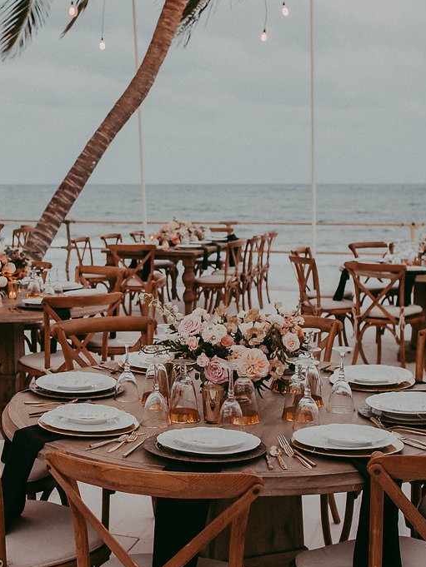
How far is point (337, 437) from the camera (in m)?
2.096
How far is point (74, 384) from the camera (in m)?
2.668
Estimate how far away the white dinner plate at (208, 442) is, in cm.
208.8
